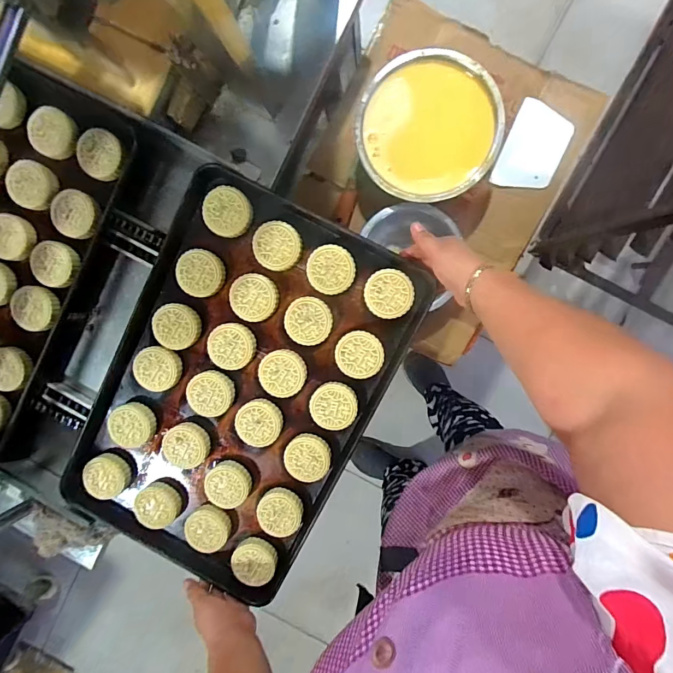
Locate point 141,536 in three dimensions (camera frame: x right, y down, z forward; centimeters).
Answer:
(-31.9, 32.8, 66.1)

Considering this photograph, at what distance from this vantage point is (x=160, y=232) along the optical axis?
2.187 ft

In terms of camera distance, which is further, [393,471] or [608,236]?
[393,471]

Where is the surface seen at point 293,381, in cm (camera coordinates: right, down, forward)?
(-6.5, 6.8, 61.6)

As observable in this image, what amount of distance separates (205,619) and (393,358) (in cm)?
45.0

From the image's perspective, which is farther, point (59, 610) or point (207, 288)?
point (59, 610)

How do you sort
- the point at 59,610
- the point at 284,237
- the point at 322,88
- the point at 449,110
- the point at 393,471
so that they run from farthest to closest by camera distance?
the point at 59,610 → the point at 393,471 → the point at 322,88 → the point at 449,110 → the point at 284,237

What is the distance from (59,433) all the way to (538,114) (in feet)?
3.376

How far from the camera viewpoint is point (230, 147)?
0.657m

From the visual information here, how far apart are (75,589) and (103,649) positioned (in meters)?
0.327

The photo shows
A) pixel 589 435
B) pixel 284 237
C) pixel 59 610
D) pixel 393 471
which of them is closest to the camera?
pixel 589 435

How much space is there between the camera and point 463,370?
1230 mm

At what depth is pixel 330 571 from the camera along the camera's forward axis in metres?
1.237

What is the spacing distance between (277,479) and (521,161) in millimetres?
696

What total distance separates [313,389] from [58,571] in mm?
1457

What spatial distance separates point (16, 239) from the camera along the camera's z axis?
656mm

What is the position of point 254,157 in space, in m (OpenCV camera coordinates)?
(-0.130, -0.286, 0.643)

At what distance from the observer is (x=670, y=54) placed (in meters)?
0.977

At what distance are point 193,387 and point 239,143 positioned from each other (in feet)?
1.311

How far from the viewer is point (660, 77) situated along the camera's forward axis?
967mm

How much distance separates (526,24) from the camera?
1.165 m

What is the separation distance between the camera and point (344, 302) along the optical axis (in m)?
0.614

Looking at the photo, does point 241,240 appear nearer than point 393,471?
Yes
